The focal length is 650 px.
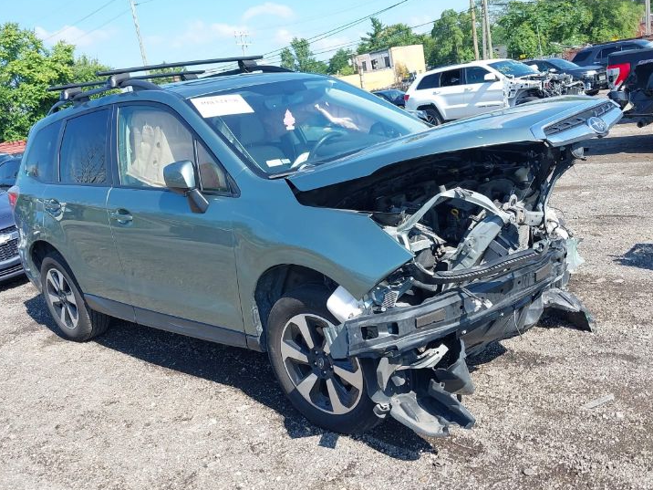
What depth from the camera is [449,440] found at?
3.47 m

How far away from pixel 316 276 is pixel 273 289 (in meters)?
0.35

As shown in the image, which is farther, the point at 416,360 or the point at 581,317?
the point at 581,317

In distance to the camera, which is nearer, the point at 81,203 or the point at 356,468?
the point at 356,468

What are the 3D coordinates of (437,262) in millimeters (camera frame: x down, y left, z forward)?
(89, -569, 3349)

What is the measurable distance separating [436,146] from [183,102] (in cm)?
188

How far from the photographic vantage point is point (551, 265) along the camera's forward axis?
3.57 metres

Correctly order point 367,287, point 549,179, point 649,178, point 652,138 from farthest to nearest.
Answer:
1. point 652,138
2. point 649,178
3. point 549,179
4. point 367,287

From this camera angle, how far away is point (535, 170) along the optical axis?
3674 mm

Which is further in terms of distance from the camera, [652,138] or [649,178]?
[652,138]

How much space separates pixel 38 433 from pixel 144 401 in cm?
70

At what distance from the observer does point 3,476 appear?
3.81 meters

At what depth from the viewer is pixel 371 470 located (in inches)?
130

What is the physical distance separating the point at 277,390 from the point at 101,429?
1.16m

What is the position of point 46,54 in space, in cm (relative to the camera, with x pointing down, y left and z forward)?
(-1396, 2054, 4752)

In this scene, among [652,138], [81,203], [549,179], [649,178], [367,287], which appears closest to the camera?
[367,287]

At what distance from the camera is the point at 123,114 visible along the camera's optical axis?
475 centimetres

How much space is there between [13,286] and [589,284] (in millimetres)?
7183

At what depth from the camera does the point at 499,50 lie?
246 ft

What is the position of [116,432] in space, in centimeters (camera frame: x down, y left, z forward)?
(119, 134, 413)

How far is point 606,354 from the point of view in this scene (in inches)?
162

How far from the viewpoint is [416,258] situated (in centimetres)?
326

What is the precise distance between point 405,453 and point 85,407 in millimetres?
2400
